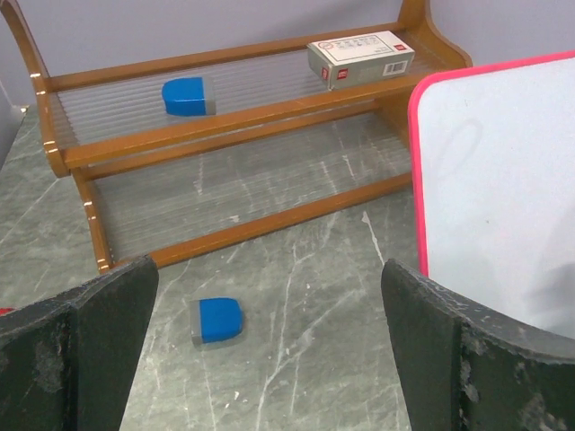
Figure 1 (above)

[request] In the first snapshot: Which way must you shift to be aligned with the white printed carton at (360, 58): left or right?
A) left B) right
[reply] B)
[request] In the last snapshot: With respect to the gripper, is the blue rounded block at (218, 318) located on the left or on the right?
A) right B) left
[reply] B)
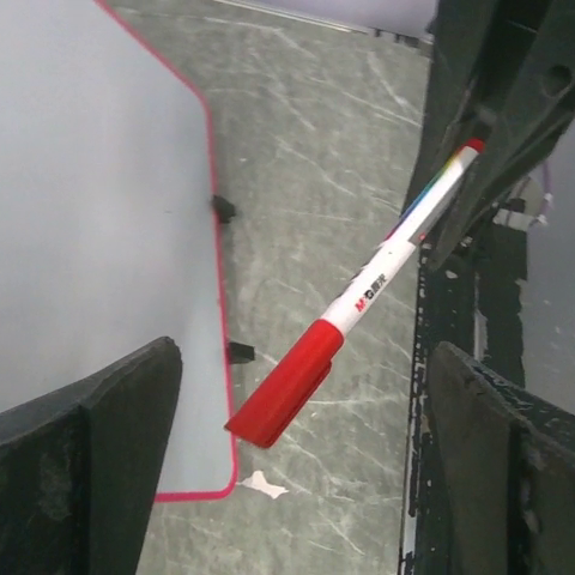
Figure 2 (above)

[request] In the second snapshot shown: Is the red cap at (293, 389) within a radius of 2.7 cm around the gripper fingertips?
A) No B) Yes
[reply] B)
